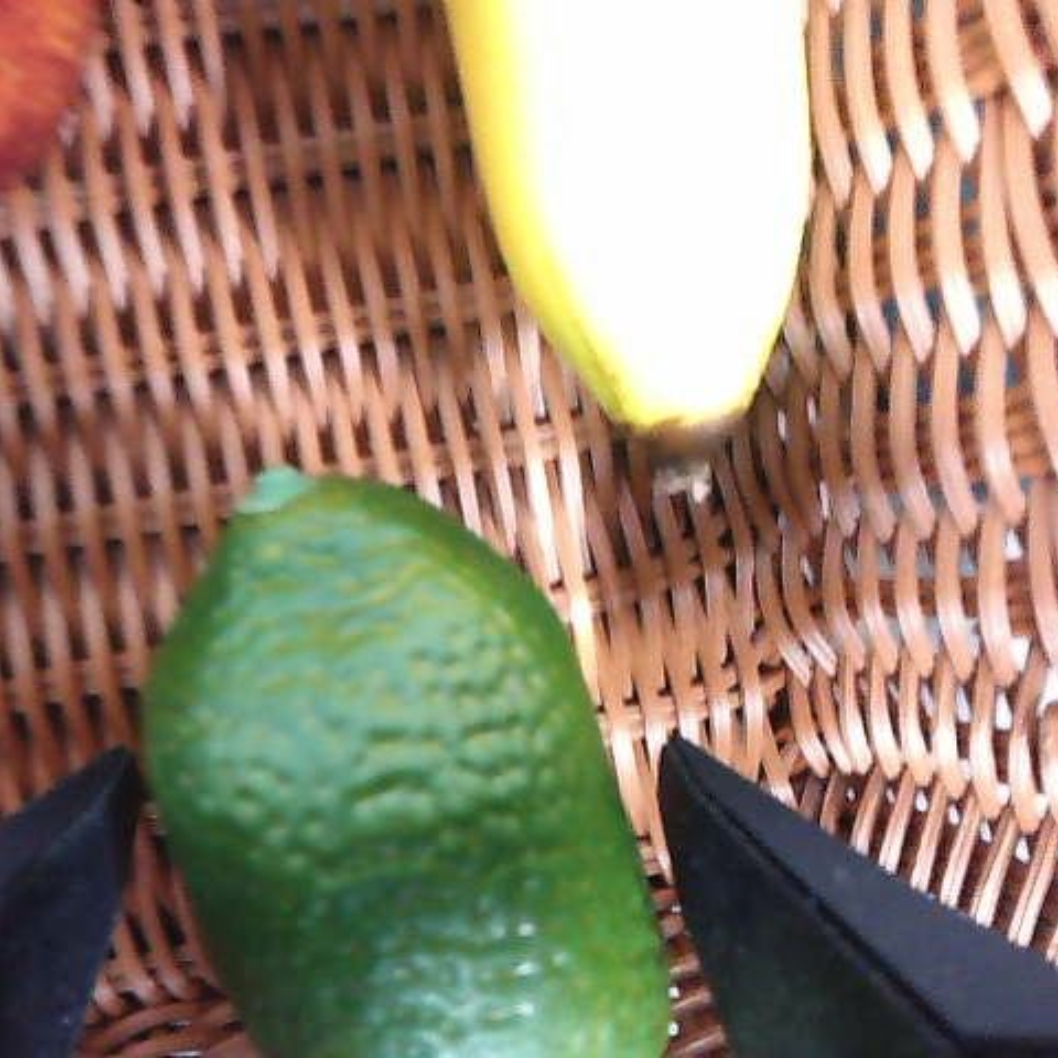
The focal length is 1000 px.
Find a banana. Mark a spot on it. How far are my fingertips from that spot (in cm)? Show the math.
Where the fingertips would meet: pixel (410, 770), depth: about 12.3 cm
Banana: pixel (638, 126), depth: about 11.0 cm
Ahead = object depth - fingertip depth = 11.0 - 12.3 = -1.3 cm
Right of the fingertips: about 2.5 cm
Down from the fingertips: about -7.4 cm
Total distance = sqrt(ahead^2 + right^2 + down^2) = sqrt((-1.3)^2 + 2.5^2 + (-7.4)^2) = 7.9 cm
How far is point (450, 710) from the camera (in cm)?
9.9
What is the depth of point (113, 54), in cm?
14.2
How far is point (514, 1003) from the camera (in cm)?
10.2
